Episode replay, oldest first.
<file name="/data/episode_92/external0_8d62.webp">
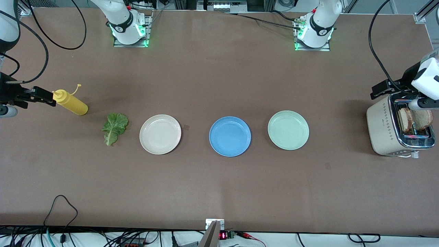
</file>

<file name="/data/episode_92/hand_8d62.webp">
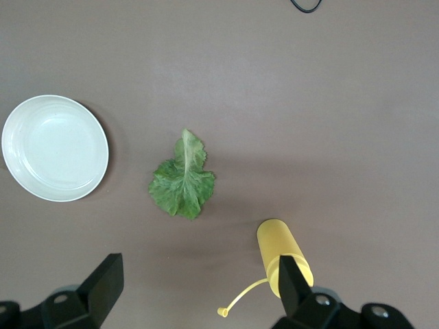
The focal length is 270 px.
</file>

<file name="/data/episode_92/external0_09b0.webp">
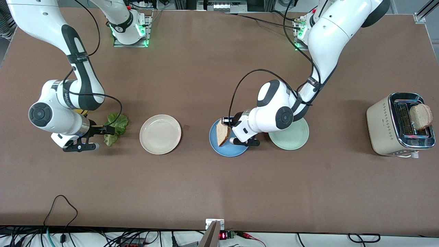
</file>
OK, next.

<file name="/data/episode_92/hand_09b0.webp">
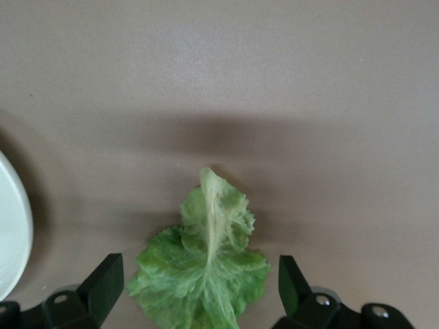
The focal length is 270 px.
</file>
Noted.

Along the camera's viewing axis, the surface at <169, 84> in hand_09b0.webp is 20.7 centimetres out.
